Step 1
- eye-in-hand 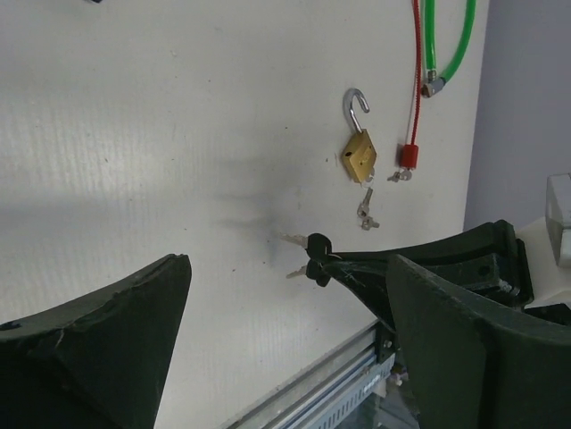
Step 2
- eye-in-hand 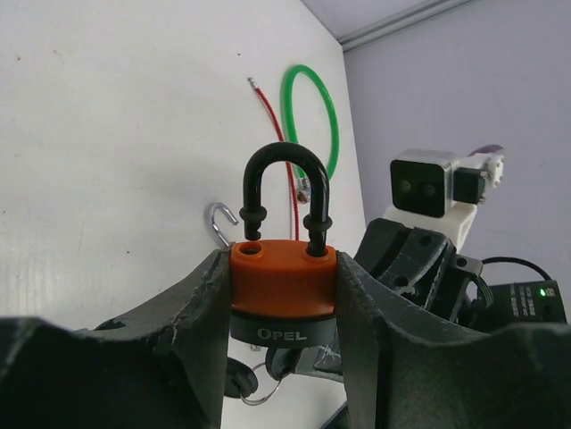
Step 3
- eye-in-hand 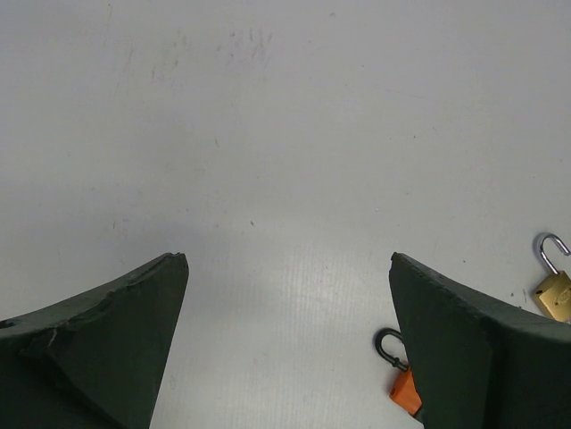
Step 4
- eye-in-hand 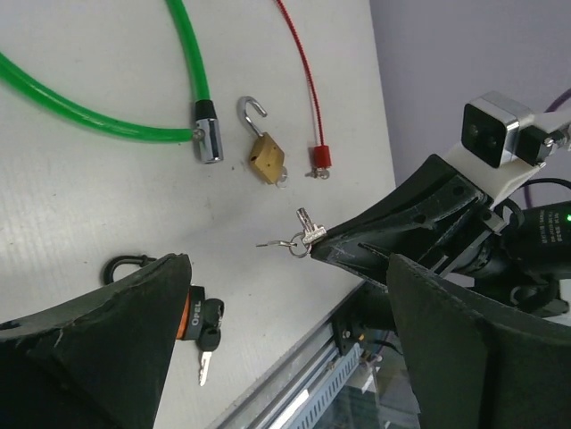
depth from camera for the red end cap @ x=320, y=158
0.494 m
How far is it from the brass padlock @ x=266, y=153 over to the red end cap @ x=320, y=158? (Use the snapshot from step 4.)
0.124 m
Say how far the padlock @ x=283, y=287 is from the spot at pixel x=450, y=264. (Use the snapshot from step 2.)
0.137 m
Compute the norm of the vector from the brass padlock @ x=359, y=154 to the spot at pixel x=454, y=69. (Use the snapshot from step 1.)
0.317 m
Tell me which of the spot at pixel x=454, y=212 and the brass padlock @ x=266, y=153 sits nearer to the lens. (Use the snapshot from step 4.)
the spot at pixel x=454, y=212
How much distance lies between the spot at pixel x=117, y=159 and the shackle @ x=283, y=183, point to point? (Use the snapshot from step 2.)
0.249 m
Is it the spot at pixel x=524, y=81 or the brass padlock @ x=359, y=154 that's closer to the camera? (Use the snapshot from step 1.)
the brass padlock @ x=359, y=154
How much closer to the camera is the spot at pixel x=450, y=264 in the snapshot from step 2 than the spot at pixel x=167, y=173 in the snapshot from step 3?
0.131 m
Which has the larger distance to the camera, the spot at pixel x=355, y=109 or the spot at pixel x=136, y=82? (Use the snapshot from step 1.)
the spot at pixel x=355, y=109
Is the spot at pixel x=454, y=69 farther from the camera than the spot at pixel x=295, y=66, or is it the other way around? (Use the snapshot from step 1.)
the spot at pixel x=454, y=69
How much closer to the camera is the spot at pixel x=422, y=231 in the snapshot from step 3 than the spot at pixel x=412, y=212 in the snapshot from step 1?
0.163 m
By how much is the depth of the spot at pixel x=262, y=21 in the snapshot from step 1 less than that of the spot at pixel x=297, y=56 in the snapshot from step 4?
0.211 m
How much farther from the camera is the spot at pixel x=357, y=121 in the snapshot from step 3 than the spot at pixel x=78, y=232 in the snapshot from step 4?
0.141 m
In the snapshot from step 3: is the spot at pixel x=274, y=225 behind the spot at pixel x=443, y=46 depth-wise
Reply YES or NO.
NO
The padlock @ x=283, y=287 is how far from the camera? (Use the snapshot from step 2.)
0.126 m
